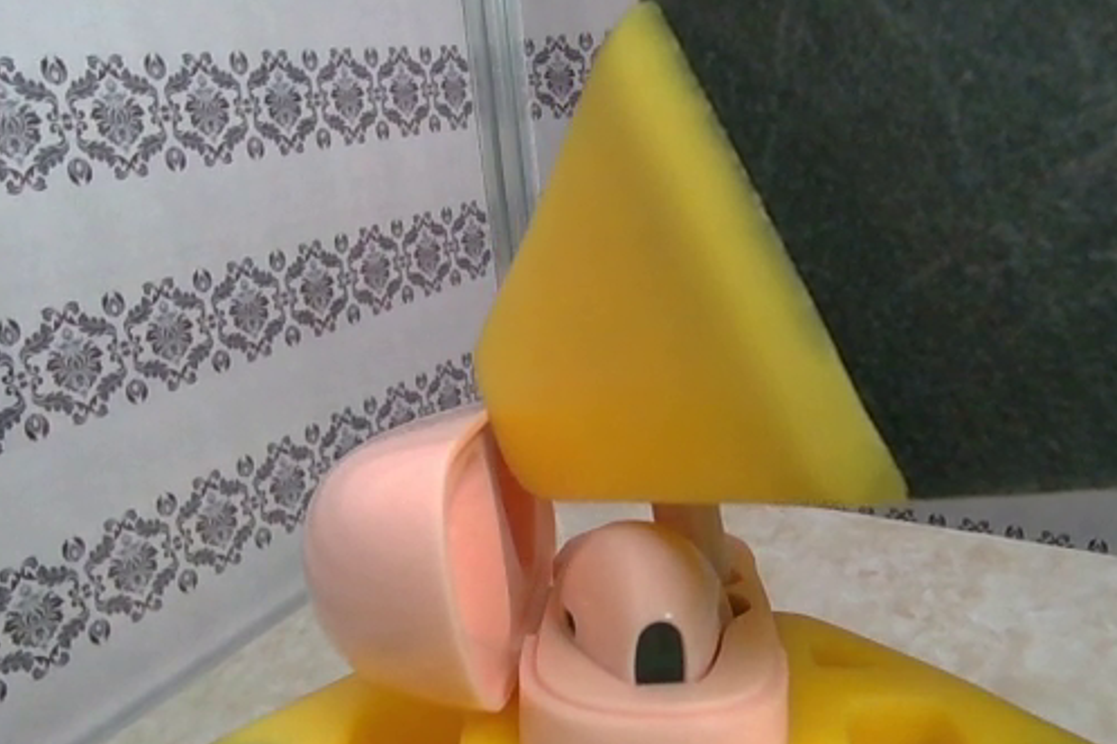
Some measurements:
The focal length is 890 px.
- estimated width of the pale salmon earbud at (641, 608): 13 mm.
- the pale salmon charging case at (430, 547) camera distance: 63 mm.
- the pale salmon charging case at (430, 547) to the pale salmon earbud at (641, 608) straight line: 16 mm.
